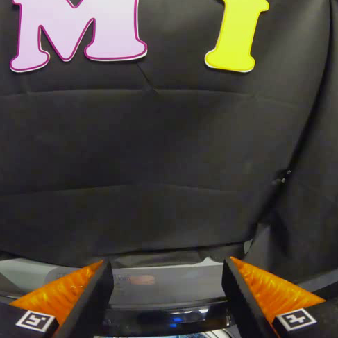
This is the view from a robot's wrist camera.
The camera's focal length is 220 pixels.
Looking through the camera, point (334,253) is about 0.575 m away.
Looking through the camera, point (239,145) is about 0.689 m away.
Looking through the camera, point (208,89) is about 0.558 m away.
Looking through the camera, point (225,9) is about 0.405 m away.
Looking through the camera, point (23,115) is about 0.495 m away.
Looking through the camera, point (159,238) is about 0.915 m away.
